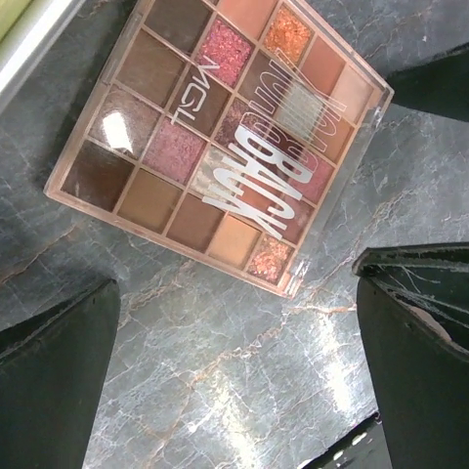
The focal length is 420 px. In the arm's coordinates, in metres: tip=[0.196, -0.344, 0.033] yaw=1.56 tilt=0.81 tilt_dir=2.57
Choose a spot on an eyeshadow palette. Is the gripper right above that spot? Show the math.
Eyeshadow palette: pixel (218, 142)
Where the gripper would land: (205, 270)
Gap right in the image ≈ 0.003 m
Gap up in the image ≈ 0.051 m
Image right, in the arm's axes = (cos(yaw), sin(yaw)) = (cos(1.56), sin(1.56)) = (0.011, 1.000)
Image up, in the arm's axes = (-sin(yaw), cos(yaw)) = (-1.000, 0.011)
Move = gap right × image right + gap up × image up = 0.003 × (0.011, 1.000) + 0.051 × (-1.000, 0.011) = (-0.051, 0.004) m
New position = tip + move = (0.196, -0.344) + (-0.051, 0.004) = (0.145, -0.340) m
Length of the move = √((-0.051)² + 0.004²) = 0.051 m
Lined up (within 0.02 m)? 0.051 ≥ 0.02, so no
